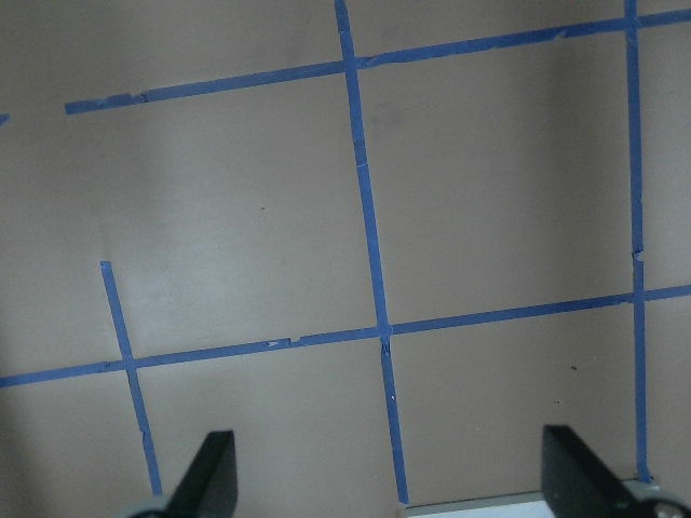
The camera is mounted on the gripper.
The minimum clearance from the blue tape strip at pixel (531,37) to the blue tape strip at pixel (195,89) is 13 mm.
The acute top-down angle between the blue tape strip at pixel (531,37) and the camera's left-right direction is 8°.
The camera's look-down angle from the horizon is 78°.
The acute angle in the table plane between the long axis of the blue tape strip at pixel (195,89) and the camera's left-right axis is 8°.
